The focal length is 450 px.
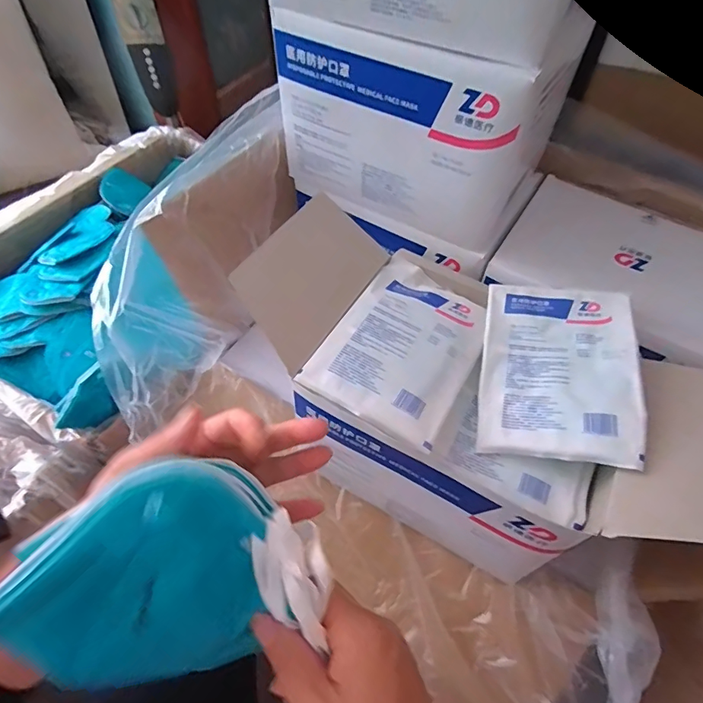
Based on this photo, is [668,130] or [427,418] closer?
[427,418]

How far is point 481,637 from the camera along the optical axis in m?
0.47

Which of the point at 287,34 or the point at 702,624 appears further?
the point at 702,624

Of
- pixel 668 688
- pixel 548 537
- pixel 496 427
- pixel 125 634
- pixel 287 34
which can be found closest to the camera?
pixel 125 634

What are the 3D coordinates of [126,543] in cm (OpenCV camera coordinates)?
(-9.9, 8.4, 19.7)

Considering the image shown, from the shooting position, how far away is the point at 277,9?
0.42 meters

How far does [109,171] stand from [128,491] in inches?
32.11

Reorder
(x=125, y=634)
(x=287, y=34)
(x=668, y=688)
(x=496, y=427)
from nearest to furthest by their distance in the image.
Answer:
(x=125, y=634) < (x=496, y=427) < (x=287, y=34) < (x=668, y=688)

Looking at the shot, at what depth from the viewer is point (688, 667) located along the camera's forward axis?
48.5cm

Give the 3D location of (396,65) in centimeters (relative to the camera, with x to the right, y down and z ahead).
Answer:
(4.0, -25.6, 40.1)

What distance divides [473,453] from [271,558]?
0.737 ft

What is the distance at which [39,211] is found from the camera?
763mm

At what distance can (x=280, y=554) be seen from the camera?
21.6 cm

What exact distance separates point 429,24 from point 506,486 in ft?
1.25

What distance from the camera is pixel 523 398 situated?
15.46 inches

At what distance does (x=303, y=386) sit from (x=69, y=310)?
0.43m

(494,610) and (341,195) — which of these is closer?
(494,610)

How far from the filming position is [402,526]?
501 millimetres

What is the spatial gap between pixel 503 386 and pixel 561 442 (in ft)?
0.22

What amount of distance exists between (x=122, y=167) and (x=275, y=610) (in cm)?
89.0

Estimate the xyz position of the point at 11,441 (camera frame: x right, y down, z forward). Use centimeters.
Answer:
(-39.3, 10.4, 51.9)

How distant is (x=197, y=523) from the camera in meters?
0.21

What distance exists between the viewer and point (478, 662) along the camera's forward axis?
467 millimetres
